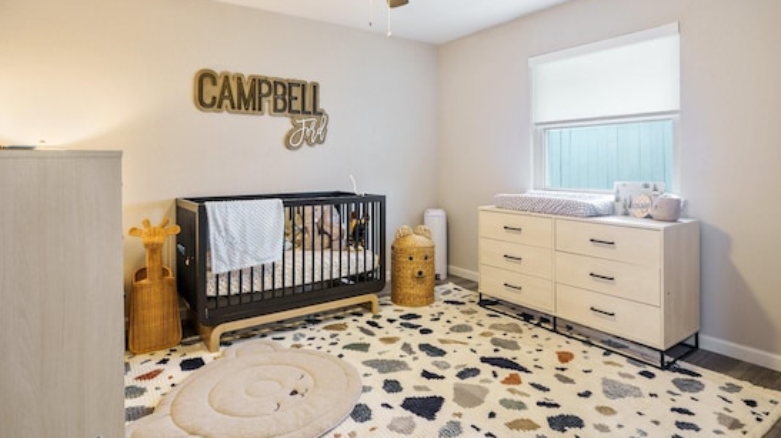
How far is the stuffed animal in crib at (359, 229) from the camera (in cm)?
329.7
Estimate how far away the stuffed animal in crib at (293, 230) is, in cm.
316.1
